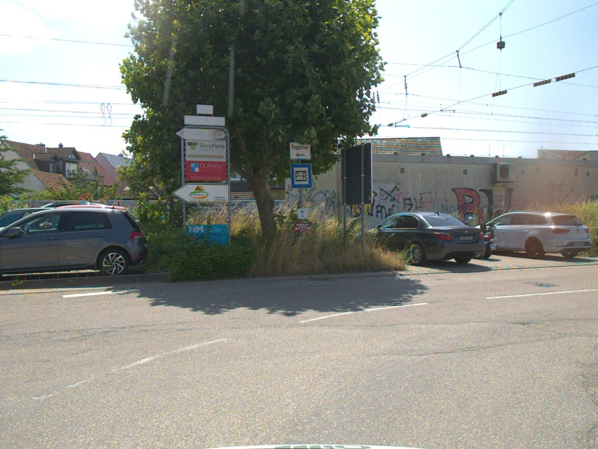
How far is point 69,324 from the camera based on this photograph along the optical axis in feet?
27.6

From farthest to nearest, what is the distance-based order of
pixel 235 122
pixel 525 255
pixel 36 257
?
pixel 525 255 > pixel 235 122 > pixel 36 257

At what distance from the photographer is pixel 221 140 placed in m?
14.6

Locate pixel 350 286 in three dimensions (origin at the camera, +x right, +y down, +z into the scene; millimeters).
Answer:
(1059, 1222, 12554)

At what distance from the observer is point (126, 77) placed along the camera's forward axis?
16.5m

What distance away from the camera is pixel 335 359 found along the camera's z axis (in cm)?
643

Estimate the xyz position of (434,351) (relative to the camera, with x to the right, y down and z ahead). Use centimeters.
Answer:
(158, 142, 707)

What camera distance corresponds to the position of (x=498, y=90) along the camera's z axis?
1116 inches

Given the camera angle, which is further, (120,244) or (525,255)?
(525,255)

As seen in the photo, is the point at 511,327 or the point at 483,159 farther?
the point at 483,159

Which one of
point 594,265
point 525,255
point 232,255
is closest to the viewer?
point 232,255

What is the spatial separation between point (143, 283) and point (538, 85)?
67.2 ft

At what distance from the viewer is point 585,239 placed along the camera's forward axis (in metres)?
18.6

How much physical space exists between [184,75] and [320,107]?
3289 millimetres

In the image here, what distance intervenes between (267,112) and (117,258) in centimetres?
455

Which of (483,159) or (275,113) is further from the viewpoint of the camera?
(483,159)

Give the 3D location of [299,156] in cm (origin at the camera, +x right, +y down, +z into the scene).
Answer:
(1, -163, 1521)

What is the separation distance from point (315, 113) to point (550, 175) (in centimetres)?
1677

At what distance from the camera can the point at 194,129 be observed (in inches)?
642

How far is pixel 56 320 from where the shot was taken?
885 centimetres

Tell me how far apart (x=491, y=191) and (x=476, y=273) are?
38.4 feet

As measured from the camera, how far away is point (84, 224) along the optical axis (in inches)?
496

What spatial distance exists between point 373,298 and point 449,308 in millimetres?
1437
